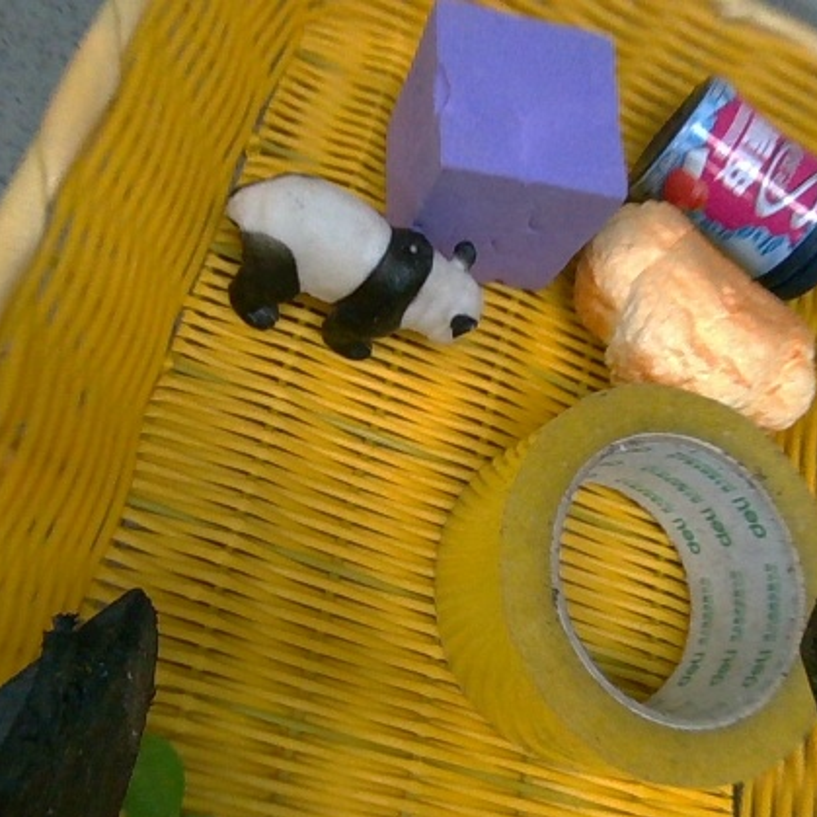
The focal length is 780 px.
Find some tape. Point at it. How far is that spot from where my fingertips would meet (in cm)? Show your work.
Where the fingertips would meet: pixel (480, 621), depth ~ 10.2 cm
Tape: pixel (741, 517), depth ~ 23.5 cm
Ahead = object depth - fingertip depth = 23.5 - 10.2 = 13.3 cm
Right of the fingertips ~ 9.3 cm
Down from the fingertips ~ -0.7 cm
Straight-line distance = sqrt(ahead**2 + right**2 + down**2) = sqrt(13.3**2 + 9.3**2 + (-0.7)**2) = 16.2 cm
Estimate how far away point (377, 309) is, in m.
0.222
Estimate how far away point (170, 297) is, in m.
0.229
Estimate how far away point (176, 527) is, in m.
0.219
